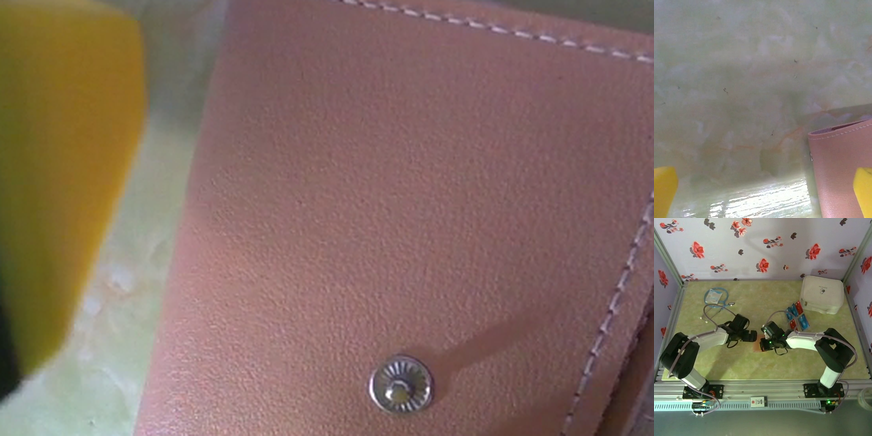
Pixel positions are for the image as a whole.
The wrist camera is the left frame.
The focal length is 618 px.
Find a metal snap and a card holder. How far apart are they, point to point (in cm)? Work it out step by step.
Metal snap: pixel (398, 385), depth ≈ 8.8 cm
Card holder: pixel (453, 204), depth ≈ 8.3 cm
Gap across the image ≈ 2.6 cm
Depth gap = 8.8 − 8.3 = 0.5 cm
Distance = √(gap across the image² + depth gap²) = √(2.6² + 0.5²) = 2.6 cm
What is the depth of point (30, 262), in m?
0.054
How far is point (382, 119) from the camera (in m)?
0.086
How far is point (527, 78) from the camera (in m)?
0.079
